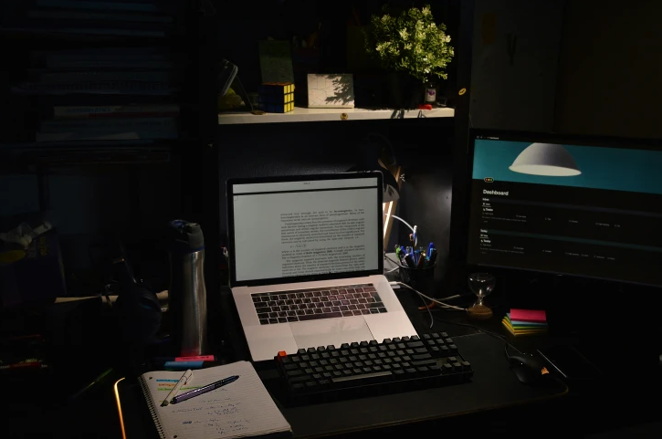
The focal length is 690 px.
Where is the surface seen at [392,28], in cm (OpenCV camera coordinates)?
(16, -49, 178)

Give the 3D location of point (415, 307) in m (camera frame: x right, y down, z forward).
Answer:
(0.23, 0.23, 1.84)

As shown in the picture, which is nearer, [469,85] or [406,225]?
[469,85]

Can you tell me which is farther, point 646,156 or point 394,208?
point 394,208

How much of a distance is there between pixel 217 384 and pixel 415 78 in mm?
928

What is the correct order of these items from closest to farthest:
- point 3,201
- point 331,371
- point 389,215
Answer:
point 331,371 → point 3,201 → point 389,215

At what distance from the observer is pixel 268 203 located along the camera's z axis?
180 cm

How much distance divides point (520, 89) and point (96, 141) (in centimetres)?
137

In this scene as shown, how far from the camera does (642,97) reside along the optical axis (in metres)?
1.95

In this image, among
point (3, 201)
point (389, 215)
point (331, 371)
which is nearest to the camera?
point (331, 371)

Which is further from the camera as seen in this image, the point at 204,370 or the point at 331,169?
the point at 331,169

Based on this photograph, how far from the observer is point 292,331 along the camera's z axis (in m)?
1.68

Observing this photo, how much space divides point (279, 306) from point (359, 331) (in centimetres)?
21

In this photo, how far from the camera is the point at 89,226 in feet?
6.22

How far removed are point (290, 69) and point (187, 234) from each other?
1.88ft

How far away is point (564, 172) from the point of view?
172 centimetres

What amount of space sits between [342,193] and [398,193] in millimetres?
274

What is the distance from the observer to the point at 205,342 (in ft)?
5.27

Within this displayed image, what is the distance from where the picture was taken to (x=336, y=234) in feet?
6.12

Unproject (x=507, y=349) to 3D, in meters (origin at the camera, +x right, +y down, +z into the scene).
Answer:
(0.42, 0.31, 1.64)

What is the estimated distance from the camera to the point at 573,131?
2201 mm

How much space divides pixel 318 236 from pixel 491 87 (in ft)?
2.77

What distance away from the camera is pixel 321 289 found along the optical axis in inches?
72.2
